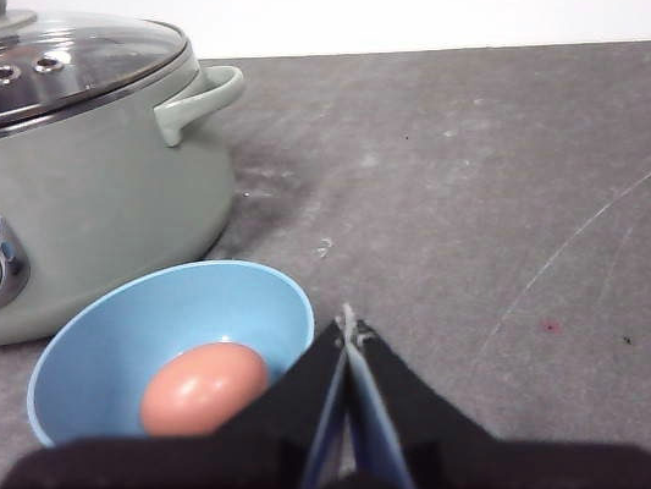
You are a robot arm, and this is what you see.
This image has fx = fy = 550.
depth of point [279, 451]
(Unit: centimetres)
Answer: It's roughly 5.8 cm from the lens.
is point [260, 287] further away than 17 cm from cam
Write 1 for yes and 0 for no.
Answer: 1
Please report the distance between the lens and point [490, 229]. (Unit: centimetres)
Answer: It's 37.7 cm away.
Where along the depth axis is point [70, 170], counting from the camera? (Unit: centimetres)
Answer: It's 28.8 cm away.
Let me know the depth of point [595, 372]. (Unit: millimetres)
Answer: It's about 266 mm away.
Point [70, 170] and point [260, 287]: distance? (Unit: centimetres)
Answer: Close to 11.4 cm.
